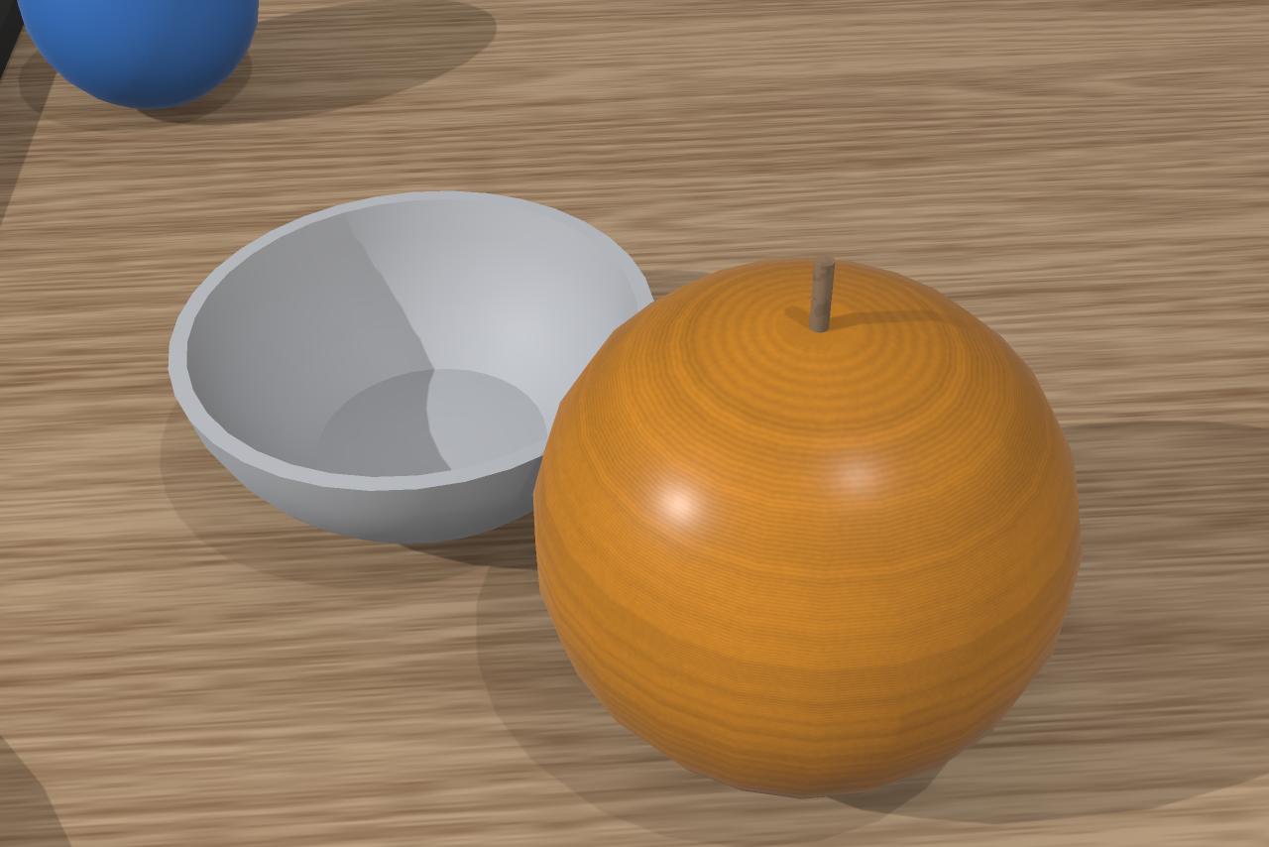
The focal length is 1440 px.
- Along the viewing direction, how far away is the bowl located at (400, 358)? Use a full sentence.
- Relative to the camera, the bowl located at (400, 358) sits at a depth of 28.1 centimeters.
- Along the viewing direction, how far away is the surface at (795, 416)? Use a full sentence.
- Relative to the camera, the surface at (795, 416) sits at a depth of 17.2 centimeters.
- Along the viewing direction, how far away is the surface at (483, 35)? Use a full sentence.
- Relative to the camera, the surface at (483, 35) sits at a depth of 39.5 centimeters.
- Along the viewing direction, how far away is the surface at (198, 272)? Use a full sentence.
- Relative to the camera, the surface at (198, 272) sits at a depth of 31.4 centimeters.
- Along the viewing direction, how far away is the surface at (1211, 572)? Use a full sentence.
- Relative to the camera, the surface at (1211, 572) sits at a depth of 24.4 centimeters.
